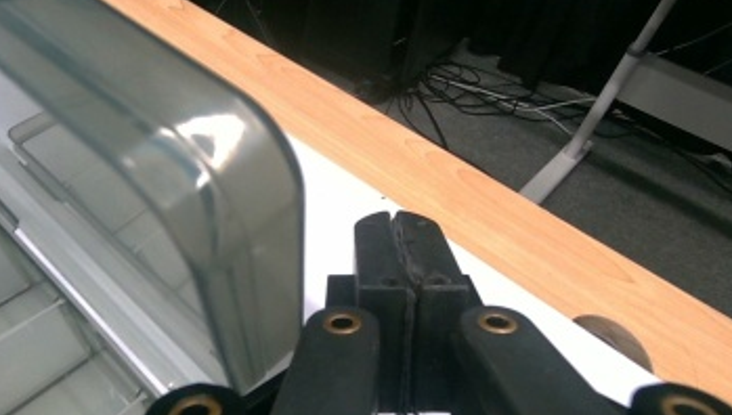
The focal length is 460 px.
> Is the spot at pixel column 707, row 59 located more distant from the camera compared to the spot at pixel column 676, row 164? (yes/no)
no
> Length of the straight line joining the spot at pixel column 399, row 86 and the spot at pixel column 399, row 244 (meters)? Round it.
1.5 meters
> Could you work out the distance between the spot at pixel column 676, row 164 and the spot at pixel column 707, row 59 (meters)? Round it.
0.5 meters
